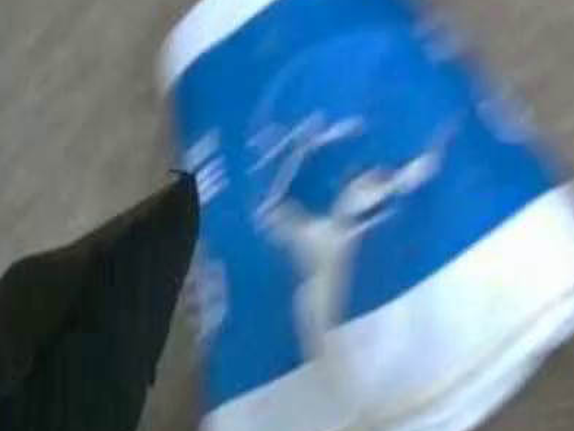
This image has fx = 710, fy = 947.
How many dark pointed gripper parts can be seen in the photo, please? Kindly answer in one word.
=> One
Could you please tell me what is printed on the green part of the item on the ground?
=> The colored part of the item is actually blue rather than green, and it has a blurry pale design on it.
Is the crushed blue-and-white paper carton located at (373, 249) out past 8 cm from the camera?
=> yes
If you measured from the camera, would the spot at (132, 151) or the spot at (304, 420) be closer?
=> the spot at (304, 420)
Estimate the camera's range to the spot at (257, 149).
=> 20.3 cm
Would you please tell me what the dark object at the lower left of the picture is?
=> It appears to be a dark, pointed finger of the gripper.
